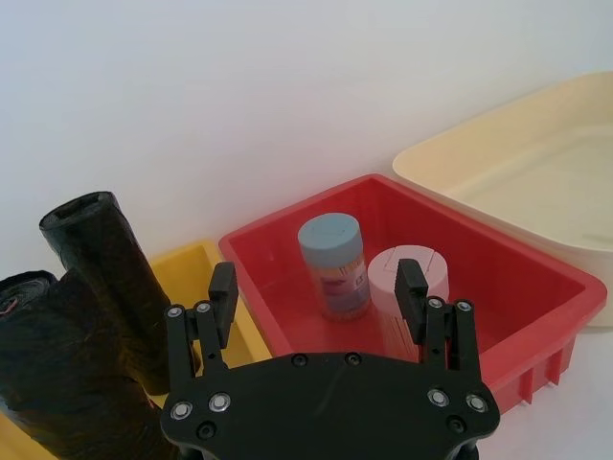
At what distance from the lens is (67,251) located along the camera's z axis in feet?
0.752

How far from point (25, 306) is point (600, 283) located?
0.295m

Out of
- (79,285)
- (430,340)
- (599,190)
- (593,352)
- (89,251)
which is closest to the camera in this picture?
(430,340)

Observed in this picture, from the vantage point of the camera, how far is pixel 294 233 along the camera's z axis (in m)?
0.379

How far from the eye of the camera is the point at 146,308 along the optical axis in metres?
0.260

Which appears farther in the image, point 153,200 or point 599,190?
point 599,190

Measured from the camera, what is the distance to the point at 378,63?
15.66 inches

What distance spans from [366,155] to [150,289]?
0.905 feet

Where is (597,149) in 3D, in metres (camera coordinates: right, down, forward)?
(0.377, -0.105, 0.482)

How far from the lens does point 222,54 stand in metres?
0.331

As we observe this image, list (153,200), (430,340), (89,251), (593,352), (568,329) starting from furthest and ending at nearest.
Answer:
(153,200)
(593,352)
(89,251)
(568,329)
(430,340)

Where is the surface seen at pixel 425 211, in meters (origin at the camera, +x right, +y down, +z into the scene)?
(0.106, -0.018, 0.333)

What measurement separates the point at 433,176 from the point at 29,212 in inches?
16.00

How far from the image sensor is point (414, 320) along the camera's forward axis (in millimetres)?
151

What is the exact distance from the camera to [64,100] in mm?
294

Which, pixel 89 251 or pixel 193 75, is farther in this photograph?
pixel 193 75

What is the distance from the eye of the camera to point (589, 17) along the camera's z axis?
507mm

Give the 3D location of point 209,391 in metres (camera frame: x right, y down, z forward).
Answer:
(-0.028, 0.047, 0.109)

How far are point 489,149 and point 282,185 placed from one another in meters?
0.274

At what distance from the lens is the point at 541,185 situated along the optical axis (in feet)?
1.461

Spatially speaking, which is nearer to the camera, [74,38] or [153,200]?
[74,38]

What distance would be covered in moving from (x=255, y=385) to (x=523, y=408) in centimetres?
21.5

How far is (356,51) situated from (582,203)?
29.0 centimetres
